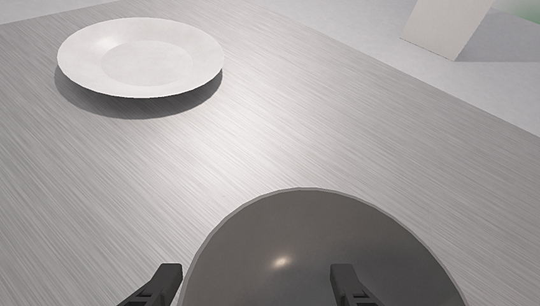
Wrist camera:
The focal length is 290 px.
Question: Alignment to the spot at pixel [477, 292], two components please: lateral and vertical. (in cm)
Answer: 21.6 cm right, then 12.3 cm down.

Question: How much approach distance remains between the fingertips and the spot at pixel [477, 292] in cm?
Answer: 14.9 cm.

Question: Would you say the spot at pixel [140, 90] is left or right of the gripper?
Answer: Left.

